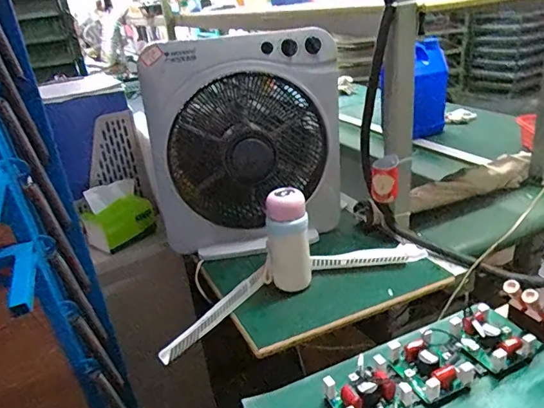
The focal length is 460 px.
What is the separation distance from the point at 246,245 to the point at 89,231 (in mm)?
370

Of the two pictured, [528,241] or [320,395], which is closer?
[320,395]

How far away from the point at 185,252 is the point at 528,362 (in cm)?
73.2

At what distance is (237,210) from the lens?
40.93 inches

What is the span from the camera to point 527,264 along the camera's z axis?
1247 mm

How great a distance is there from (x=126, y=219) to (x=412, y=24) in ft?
2.433

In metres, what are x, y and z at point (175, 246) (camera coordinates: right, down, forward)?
(-0.229, 0.100, 1.091)

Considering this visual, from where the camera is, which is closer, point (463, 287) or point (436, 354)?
point (436, 354)

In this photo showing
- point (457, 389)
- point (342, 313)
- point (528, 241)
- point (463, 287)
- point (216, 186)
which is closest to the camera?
point (457, 389)

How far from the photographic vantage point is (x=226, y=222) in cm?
104.9

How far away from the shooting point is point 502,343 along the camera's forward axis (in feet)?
1.973

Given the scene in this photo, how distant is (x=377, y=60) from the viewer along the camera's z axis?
2.828 feet

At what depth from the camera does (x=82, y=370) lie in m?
0.833

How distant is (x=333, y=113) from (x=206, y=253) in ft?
1.289

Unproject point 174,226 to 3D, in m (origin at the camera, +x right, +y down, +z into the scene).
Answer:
(-0.224, 0.051, 1.062)

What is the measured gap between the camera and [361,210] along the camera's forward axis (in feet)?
3.397

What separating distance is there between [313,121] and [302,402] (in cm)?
61.4

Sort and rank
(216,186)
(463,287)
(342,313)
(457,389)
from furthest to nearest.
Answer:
(216,186) → (463,287) → (342,313) → (457,389)

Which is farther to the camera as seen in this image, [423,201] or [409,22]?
[423,201]

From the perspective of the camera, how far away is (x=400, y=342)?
0.624 m

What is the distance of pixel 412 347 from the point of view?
0.619 m

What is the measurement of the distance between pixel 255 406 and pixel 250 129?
0.538m

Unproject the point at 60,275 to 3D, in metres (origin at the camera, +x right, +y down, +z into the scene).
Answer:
(-0.343, 0.116, 0.748)
